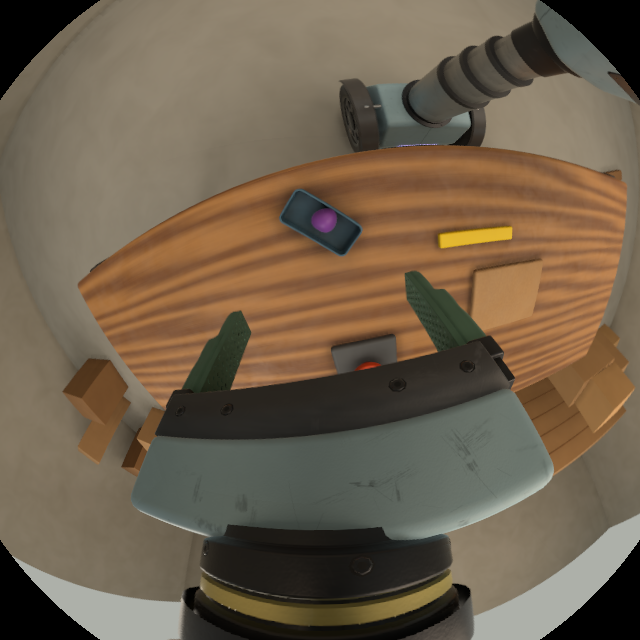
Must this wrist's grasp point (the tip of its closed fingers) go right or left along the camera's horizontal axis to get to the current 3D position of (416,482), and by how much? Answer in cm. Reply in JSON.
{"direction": "right", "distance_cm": 1.7}

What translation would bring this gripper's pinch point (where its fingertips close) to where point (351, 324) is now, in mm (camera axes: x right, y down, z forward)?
(61, 20, 312)

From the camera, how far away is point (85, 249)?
107.3cm

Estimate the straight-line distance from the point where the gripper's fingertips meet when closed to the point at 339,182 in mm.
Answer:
265

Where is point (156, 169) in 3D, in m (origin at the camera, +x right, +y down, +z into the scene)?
(-0.902, -0.830, 0.877)

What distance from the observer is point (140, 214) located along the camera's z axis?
100.8 cm

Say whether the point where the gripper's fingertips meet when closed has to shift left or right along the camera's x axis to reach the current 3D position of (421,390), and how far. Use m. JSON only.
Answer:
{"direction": "right", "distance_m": 0.024}

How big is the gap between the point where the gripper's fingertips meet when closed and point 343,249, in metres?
0.249

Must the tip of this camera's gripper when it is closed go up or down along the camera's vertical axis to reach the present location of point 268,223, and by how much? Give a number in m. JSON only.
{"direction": "up", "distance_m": 0.148}

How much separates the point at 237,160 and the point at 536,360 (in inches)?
59.28

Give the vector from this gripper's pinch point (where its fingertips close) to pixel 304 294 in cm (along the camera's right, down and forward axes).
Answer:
(-3.0, -3.6, 27.6)

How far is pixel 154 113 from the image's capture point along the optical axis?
2.238ft

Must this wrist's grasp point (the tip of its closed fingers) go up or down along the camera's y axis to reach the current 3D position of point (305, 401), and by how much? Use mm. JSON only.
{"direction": "down", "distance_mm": 33}

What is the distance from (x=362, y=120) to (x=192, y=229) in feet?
2.143

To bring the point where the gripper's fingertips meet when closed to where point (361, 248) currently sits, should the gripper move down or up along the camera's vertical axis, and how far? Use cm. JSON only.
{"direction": "up", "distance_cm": 11.1}

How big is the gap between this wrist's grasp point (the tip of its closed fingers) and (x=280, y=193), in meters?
0.267

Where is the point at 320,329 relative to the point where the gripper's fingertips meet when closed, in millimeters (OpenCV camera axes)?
(-1, 30, 319)

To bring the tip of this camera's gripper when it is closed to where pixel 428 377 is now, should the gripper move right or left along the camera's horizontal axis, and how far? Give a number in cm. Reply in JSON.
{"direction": "right", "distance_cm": 2.7}

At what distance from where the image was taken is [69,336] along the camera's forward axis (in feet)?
5.066

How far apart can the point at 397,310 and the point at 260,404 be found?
42.1 centimetres
